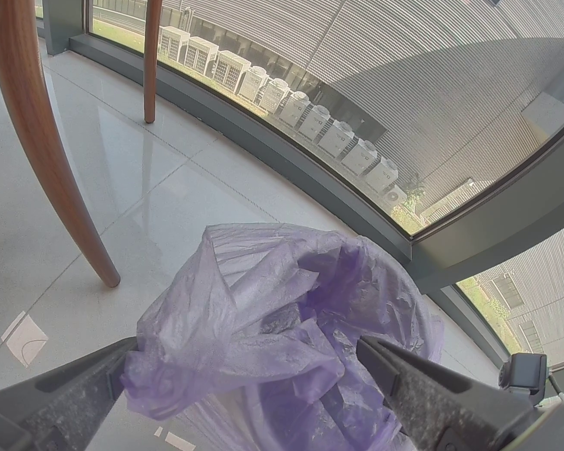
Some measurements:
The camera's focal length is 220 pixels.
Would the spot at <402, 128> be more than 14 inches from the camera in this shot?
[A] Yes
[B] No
[A]
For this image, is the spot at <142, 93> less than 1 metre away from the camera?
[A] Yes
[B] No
[A]
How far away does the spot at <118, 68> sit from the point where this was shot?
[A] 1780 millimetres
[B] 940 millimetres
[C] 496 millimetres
[C]
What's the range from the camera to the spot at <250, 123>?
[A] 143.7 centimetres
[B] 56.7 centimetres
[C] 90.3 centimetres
[B]
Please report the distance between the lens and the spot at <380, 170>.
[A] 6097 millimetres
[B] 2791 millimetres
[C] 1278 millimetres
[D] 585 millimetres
[D]
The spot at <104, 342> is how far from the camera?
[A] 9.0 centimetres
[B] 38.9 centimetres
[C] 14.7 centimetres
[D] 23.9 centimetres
[D]
